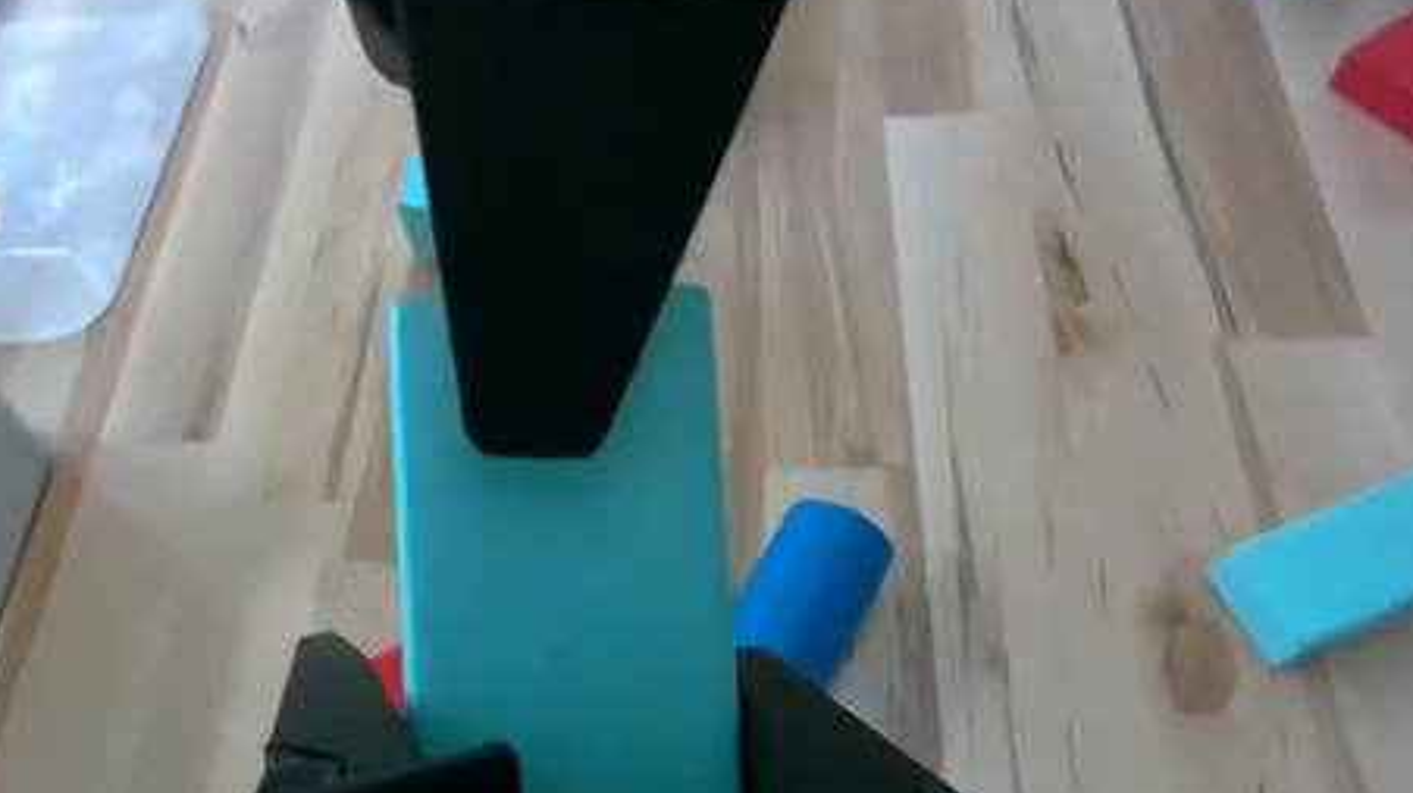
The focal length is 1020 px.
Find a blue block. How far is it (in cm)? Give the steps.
Pixel: (1392, 546)
Edges: (1336, 504), (1387, 619)
Span in pixels = sqrt((1387 - 1336)^2 + (619 - 504)^2) = 126 px
Real span ≈ 3.0 cm
Depth = focal length * real span / span in pixels = 1020 * 3.0 / 126 = 24.3 cm
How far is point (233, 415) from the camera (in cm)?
33.6
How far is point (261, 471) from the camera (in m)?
0.324
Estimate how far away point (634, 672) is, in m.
0.094
